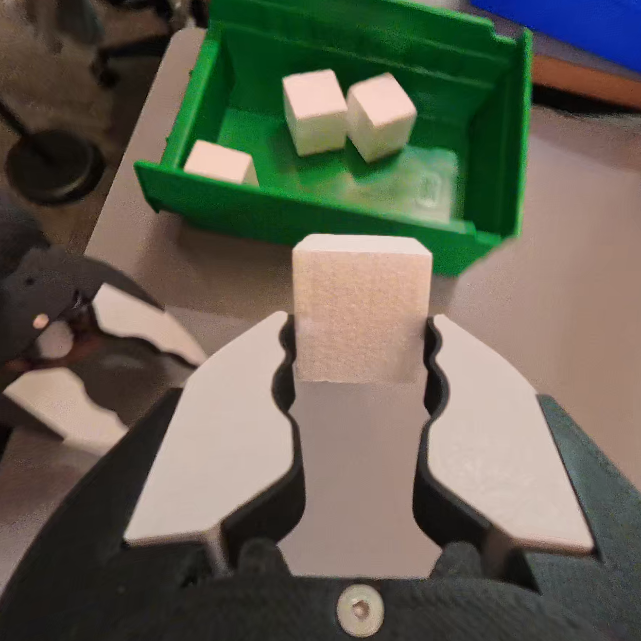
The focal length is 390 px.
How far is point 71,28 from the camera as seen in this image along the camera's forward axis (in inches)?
39.38

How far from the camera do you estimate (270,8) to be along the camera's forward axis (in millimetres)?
374

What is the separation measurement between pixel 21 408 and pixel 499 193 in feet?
1.187

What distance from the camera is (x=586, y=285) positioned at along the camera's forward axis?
37.5 centimetres

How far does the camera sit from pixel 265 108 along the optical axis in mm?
431

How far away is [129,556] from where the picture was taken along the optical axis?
6.2 cm

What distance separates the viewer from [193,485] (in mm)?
72

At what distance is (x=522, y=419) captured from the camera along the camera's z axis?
81mm

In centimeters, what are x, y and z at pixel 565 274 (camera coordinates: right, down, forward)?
(25.5, -4.6, 37.9)

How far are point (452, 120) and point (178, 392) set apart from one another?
0.445m

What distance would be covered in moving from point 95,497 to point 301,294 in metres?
0.083

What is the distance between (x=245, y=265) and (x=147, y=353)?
114 mm

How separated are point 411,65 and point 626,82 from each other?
248 mm

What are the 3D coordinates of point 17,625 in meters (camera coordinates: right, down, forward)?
(-0.039, 0.041, 0.054)

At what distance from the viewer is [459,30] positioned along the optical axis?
350 millimetres

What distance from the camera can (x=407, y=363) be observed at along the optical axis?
139mm

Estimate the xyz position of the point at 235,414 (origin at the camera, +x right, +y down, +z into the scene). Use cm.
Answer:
(-1.8, 2.1, 8.8)
